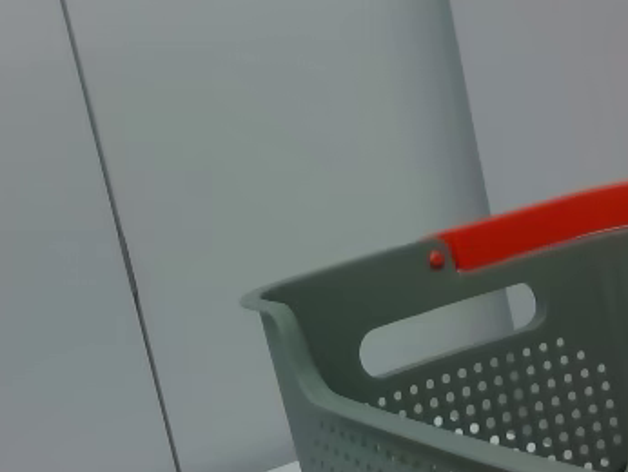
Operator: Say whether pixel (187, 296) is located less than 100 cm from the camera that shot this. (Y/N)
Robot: Y.
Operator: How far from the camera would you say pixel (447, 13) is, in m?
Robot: 0.923 m or so.
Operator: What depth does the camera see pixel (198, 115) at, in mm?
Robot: Roughly 842 mm.
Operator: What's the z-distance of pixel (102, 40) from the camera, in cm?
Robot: I'd estimate 80.6 cm.
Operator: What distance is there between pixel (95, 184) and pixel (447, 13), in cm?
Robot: I get 32.7 cm.
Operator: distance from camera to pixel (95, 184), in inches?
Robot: 31.9 in or so.
